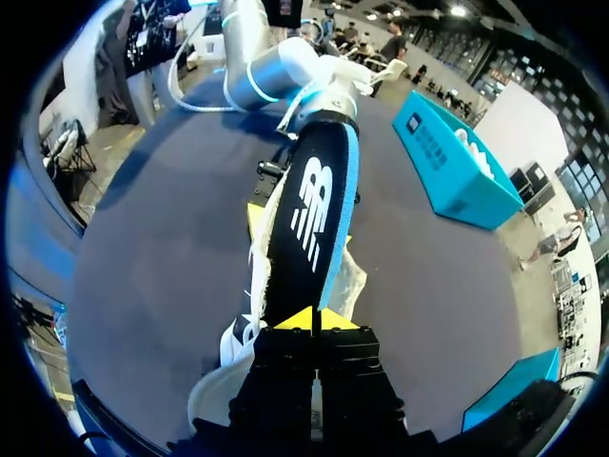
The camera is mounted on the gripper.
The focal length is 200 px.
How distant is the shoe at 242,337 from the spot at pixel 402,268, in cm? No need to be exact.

23 cm

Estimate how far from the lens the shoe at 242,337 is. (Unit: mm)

165 mm

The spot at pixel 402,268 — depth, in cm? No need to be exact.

28 cm

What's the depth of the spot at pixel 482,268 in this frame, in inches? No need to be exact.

13 in

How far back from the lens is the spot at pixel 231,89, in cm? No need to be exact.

26 cm

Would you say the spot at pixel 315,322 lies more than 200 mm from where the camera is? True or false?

False

